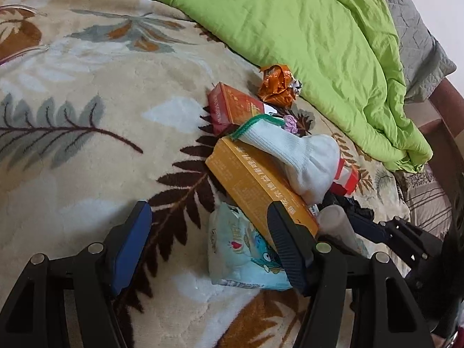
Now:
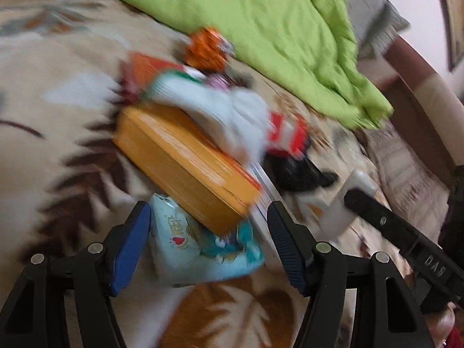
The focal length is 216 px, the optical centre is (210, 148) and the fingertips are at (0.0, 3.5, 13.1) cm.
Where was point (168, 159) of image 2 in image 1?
[256, 186]
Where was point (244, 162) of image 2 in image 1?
[309, 203]
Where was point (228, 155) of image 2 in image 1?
[298, 195]
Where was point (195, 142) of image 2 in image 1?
[278, 178]
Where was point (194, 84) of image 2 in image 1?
[278, 130]
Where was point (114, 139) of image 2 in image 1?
[207, 163]
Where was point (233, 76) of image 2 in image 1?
[297, 113]
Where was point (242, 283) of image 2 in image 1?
[289, 301]
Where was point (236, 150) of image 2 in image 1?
[304, 192]
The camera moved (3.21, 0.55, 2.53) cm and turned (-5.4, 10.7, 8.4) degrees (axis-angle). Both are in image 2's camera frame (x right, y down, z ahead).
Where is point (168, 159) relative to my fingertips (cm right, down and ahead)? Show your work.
Same point in image 1: (256, 186)
Lens distortion: small
Corrected for the turn = (256, 186) rotated by (5.4, -10.7, -8.4) degrees = (218, 161)
Disparity in x = 218 - 168 = 50 px
Pixels from centre = 218 - 210 = 8 px
Depth = (focal length * move right - pixels from centre * move ahead) / disparity = (216 * 3.21 - 8 * 2.53) / 50 = (693.36 - 20.24) / 50 = 673.12 / 50 = 13.5 cm
Right of the camera = (x - centre x) * depth / focal length = (168 - 210) * 13.5 / 216 = -2.6 cm
Down from the camera = (y - centre y) * depth / focal length = (159 - 148) * 13.5 / 216 = 0.7 cm
From the fingertips = (right, down, depth) - fingertips = (-2.6, 0.7, 13.5) - (0.0, 3.5, 13.1) = (-2.6, -2.8, 0.4) cm
Would the fingertips close on that exact spot? no
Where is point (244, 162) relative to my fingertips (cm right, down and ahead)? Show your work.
Same point in image 1: (309, 203)
Lens distortion: too large to triangulate
Depth ≈ 14.7 cm
Right of the camera = (x - centre x) * depth / focal length = (244 - 210) * 14.7 / 216 = 2.3 cm
Down from the camera = (y - centre y) * depth / focal length = (162 - 148) * 14.7 / 216 = 1.0 cm
From the fingertips = (right, down, depth) - fingertips = (2.3, 1.0, 14.7) - (0.0, 3.5, 13.1) = (2.3, -2.5, 1.6) cm
Would the fingertips close on that exact spot? no
